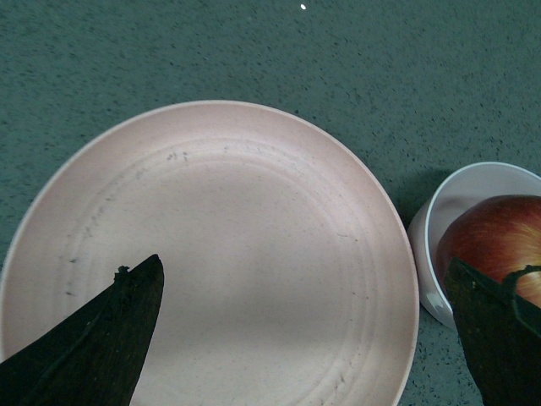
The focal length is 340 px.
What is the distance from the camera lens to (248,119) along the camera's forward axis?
225 millimetres

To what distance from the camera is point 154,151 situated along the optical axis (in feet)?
0.71

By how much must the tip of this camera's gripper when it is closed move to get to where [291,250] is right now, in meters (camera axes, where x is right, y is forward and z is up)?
(0.004, 0.120, -0.010)

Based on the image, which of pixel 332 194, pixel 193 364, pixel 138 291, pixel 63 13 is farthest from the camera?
pixel 63 13

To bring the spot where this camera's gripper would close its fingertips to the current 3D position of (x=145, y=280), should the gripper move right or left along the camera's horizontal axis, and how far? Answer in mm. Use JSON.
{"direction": "left", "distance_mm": 42}

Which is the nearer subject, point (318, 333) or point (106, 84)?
point (318, 333)

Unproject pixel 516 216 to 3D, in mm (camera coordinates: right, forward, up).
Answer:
(132, 178, -5)

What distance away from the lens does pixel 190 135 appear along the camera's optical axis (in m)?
0.22

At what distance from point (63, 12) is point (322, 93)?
0.21 metres

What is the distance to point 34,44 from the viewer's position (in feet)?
0.80

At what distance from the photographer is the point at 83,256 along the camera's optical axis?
0.20 metres

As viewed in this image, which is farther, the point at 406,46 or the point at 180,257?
the point at 406,46

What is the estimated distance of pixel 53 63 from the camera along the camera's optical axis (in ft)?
0.79

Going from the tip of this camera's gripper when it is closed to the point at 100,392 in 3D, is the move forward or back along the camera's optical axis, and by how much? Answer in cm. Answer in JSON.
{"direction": "back", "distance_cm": 3.1}

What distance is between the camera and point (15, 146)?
0.22 meters

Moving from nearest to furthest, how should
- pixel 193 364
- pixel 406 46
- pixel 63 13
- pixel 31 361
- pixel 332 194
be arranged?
pixel 31 361 → pixel 193 364 → pixel 332 194 → pixel 63 13 → pixel 406 46

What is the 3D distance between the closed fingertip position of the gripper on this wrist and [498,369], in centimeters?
5.3

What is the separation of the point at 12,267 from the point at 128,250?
2.21 inches

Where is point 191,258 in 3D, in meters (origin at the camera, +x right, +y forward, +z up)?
(-0.048, 0.208, -0.031)

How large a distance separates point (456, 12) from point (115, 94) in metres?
0.34

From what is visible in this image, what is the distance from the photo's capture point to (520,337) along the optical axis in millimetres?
73

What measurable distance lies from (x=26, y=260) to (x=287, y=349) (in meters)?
0.15

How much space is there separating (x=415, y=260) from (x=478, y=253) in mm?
36

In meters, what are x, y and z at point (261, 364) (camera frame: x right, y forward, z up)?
(-0.005, 0.196, -0.091)

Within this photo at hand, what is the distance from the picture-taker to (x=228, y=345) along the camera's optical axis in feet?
0.64

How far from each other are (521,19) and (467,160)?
0.677 feet
